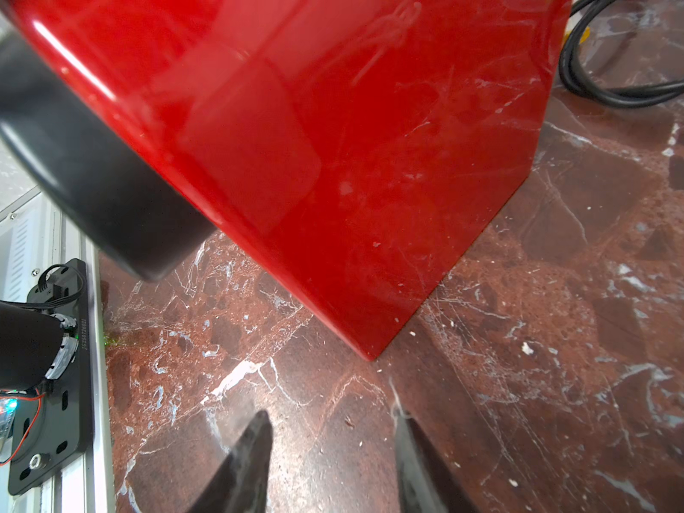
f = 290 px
- Estimate depth: the point at column 560, row 153.
- Its depth is about 222 mm.
- From the camera's point of view, which is nearer: the point at column 550, row 207 or the point at column 459, row 212?
- Looks like the point at column 459, row 212.
- Need depth of the point at column 233, row 328 from the camera.
- About 233 mm.
